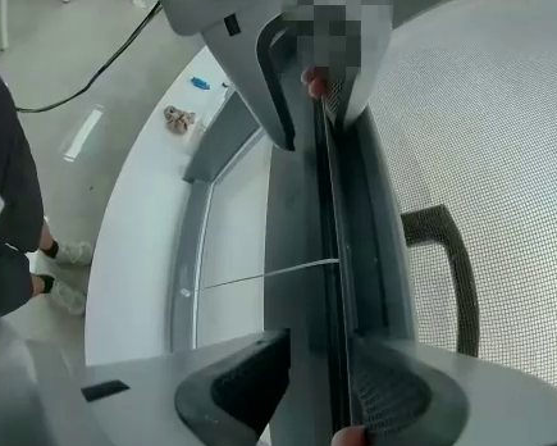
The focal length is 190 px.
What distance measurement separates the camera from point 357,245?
4.48 inches

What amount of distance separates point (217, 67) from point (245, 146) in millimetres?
814

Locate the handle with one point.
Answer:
[455,264]

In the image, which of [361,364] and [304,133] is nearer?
[361,364]

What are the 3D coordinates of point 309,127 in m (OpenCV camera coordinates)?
(0.024, -0.082, 0.156)

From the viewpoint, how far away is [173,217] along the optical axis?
735 mm

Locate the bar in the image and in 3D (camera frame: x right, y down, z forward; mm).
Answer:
[309, 253], at (21, 20, 129)

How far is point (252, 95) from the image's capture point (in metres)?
0.11

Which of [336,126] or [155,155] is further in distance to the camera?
[155,155]

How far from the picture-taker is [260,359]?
0.08 metres

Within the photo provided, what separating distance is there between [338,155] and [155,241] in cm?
75.0

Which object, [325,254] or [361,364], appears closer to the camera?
[361,364]

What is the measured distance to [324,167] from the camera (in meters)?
0.14

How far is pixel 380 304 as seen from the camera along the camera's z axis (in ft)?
0.31

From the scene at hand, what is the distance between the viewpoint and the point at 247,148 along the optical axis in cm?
65.2

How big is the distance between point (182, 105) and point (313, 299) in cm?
107.7

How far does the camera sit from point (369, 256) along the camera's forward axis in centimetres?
10.7

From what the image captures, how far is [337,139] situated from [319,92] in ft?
0.14

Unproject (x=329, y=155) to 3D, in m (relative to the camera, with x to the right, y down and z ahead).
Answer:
(0.036, -0.050, 0.136)
